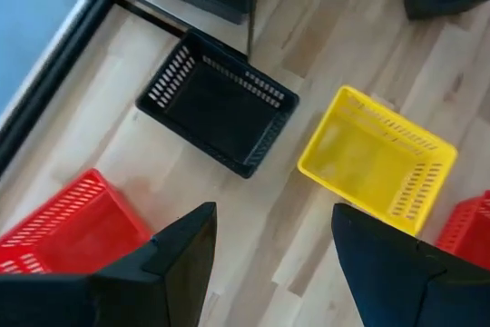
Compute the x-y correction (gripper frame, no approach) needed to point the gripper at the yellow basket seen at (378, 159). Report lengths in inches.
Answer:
6 in right, 3 in down
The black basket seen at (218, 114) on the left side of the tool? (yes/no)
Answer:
Yes
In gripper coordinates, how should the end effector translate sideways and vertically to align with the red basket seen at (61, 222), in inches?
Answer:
10 in left, 5 in down
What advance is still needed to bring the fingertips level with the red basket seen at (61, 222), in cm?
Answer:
22 cm
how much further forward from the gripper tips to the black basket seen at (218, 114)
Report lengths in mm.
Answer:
286 mm
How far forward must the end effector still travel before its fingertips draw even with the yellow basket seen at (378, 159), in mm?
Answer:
269 mm
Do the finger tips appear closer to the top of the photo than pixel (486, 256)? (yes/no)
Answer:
Yes
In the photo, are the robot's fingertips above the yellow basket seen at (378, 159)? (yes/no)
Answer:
No
